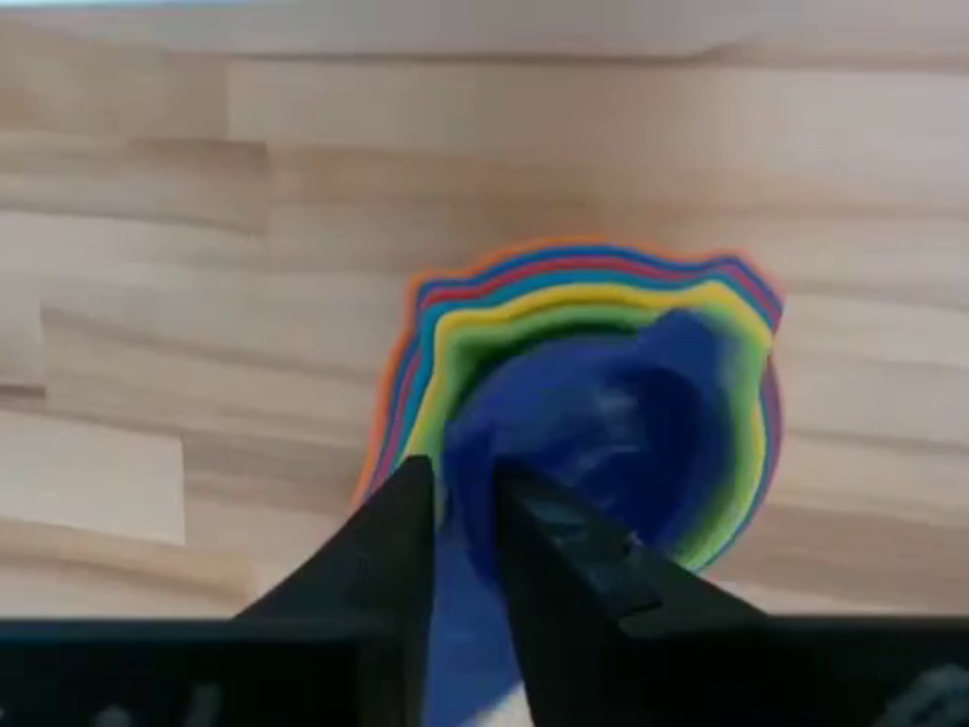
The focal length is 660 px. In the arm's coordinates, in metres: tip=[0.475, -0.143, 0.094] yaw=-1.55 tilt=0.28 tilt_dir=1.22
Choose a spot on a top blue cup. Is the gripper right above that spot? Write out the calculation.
Top blue cup: at (624, 445)
Spot straight below the gripper: (477, 464)
Error right in the picture ≈ 0.025 m
Error up in the picture ≈ 0.003 m
Picture right, in the arm's axes = (cos(yaw), sin(yaw)) = (cos(-1.55), sin(-1.55)) = (0.021, -1.000)
Picture up, in the arm's axes = (-sin(yaw), cos(yaw)) = (1.000, 0.021)
Move = error right × picture right + error up × picture up = 0.025 × (0.021, -1.000) + 0.003 × (1.000, 0.021) = (0.004, -0.025) m
New position = tip + move = (0.475, -0.143) + (0.004, -0.025) = (0.479, -0.168) m
Length of the move = √(0.004² + (-0.025)²) = 0.025 m
Lined up (within 0.02 m)? 0.025 ≥ 0.02, so no
